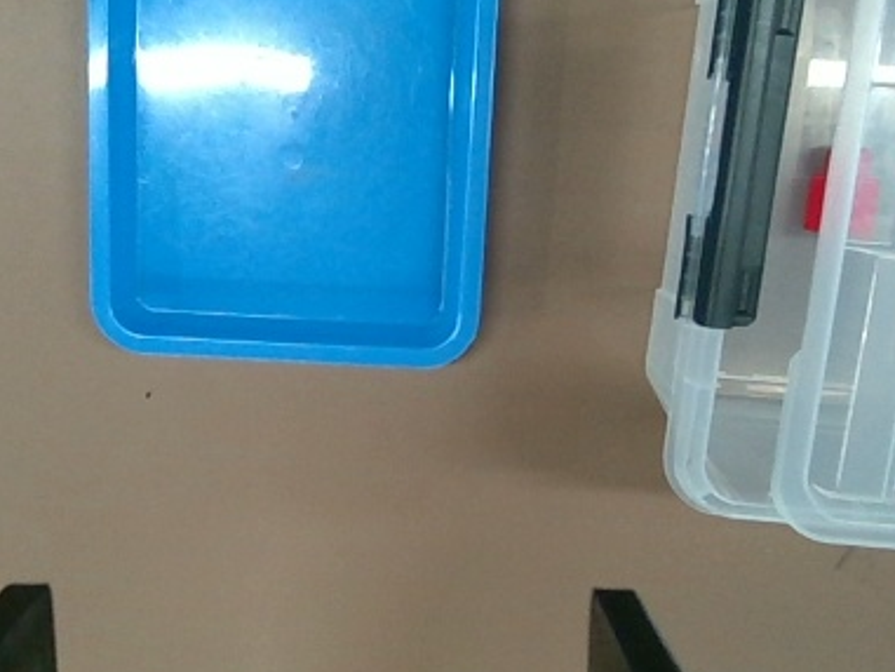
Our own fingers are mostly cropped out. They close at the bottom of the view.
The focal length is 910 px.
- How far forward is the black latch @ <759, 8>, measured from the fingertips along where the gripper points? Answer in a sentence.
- The fingertips would draw even with the black latch @ <759, 8> after a forward move of 28.5 centimeters.
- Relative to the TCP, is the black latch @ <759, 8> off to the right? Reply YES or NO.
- YES.
